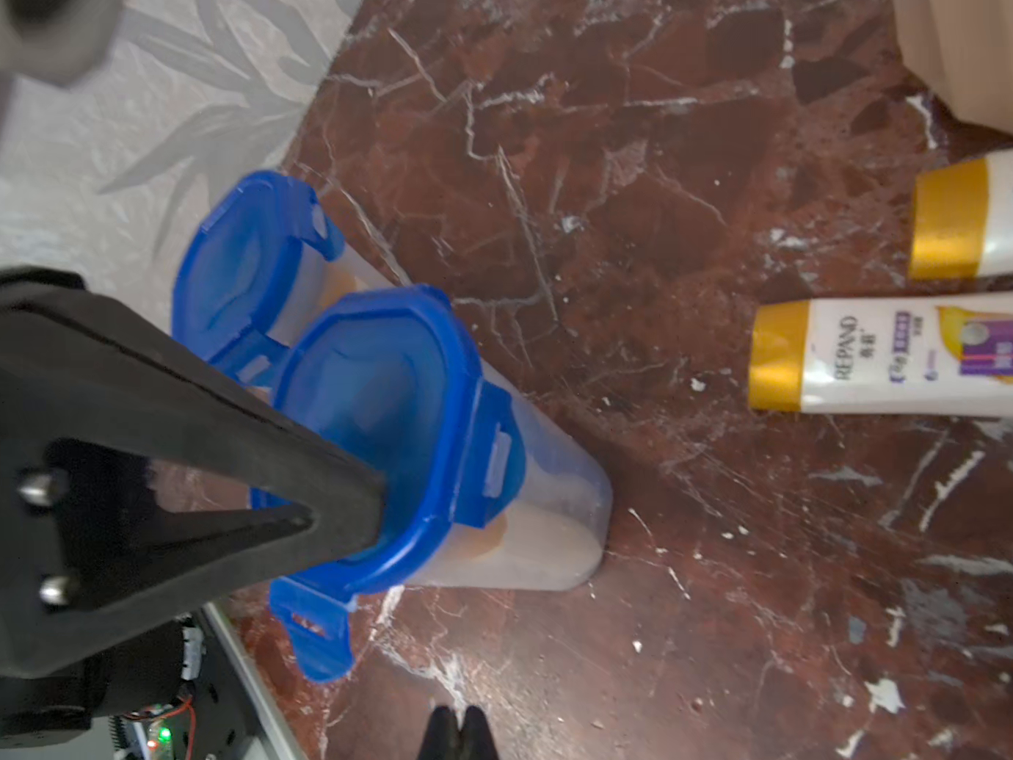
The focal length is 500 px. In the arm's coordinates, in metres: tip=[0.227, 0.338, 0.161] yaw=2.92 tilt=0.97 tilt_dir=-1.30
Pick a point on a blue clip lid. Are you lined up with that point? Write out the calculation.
Blue clip lid: pixel (236, 277)
Spot straight below the gripper: (657, 678)
Gap right in the picture: about -0.108 m
Gap up in the picture: about 0.143 m
Picture right, in the arm's axes = (cos(yaw), sin(yaw)) = (cos(2.92), sin(2.92)) = (-0.976, 0.220)
Picture up, in the arm's axes = (-sin(yaw), cos(yaw)) = (-0.220, -0.976)
Move = gap right * picture right + gap up * picture up = -0.108 * (-0.976, 0.220) + 0.143 * (-0.220, -0.976) = (0.074, -0.163) m
Goal = tip + move = (0.227, 0.338) + (0.074, -0.163) = (0.301, 0.175) m
Distance to move = sqrt(0.074^2 + (-0.163)^2) = 0.179 m
Lined up (within 0.02 m)? 0.179 >= 0.02, so no
